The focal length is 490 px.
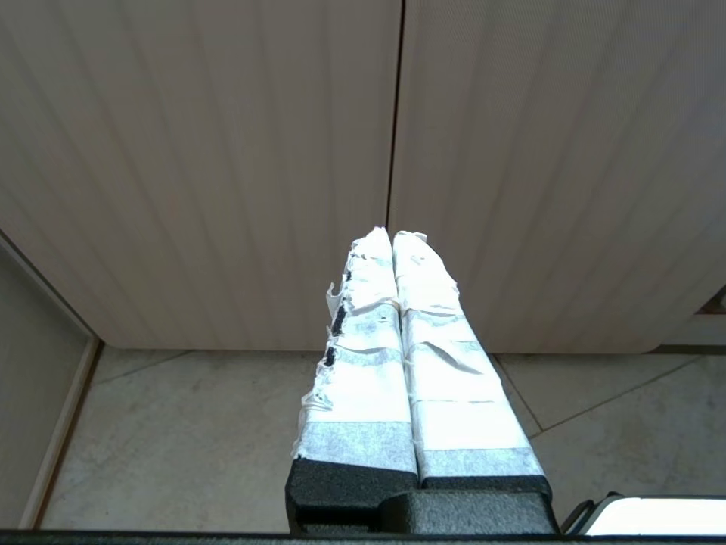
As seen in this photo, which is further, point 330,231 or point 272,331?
point 272,331

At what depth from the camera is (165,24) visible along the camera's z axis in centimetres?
34.1

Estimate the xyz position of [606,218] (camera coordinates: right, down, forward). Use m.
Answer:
(0.251, -0.056, 0.513)

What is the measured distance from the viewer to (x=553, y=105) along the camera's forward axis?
15.65 inches

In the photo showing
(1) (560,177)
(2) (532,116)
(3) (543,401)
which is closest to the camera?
(2) (532,116)

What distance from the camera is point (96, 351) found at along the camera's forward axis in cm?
81.6

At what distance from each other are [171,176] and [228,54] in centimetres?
14.7

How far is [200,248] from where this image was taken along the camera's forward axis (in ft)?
1.812

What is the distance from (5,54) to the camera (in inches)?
14.21

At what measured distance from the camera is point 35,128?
415 mm

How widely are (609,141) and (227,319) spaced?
516 millimetres

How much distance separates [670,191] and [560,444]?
432mm

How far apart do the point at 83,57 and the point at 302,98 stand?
0.165 meters

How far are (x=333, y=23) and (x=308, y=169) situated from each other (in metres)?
0.139

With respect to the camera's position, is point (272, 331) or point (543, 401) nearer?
point (272, 331)

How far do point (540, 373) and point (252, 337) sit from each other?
0.471m

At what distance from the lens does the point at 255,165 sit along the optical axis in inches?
17.70

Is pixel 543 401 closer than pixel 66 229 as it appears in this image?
No

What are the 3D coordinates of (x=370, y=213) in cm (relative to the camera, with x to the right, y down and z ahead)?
(0.8, -6.0, 50.4)

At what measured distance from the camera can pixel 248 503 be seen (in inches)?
27.29

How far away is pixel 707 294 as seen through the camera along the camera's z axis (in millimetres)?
638

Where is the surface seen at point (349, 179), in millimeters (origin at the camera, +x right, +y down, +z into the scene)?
(-13, -87, 465)

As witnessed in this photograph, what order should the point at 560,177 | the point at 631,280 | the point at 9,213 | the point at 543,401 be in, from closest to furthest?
the point at 560,177
the point at 9,213
the point at 631,280
the point at 543,401
